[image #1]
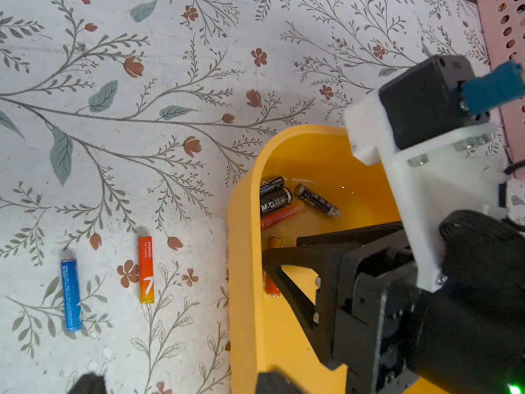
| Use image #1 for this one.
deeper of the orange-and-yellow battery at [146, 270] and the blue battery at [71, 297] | orange-and-yellow battery |
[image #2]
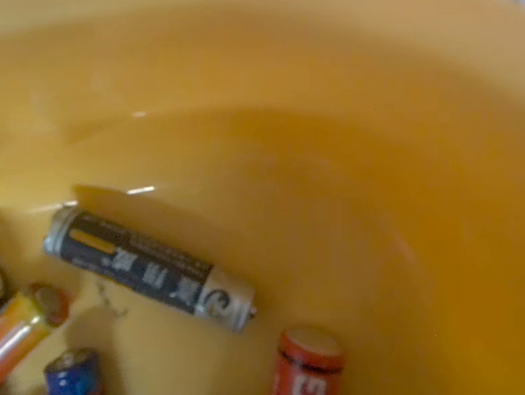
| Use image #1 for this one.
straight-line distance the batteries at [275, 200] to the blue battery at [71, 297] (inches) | 6.4 |
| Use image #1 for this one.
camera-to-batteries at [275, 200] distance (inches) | 10.2 |
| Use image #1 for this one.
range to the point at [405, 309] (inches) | 6.3 |
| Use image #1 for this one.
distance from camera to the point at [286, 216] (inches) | 10.4 |
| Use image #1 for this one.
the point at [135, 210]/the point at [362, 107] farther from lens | point at [135, 210] |
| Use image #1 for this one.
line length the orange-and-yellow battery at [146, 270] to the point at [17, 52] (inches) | 6.7 |
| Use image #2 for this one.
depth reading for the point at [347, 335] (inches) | 3.9 |
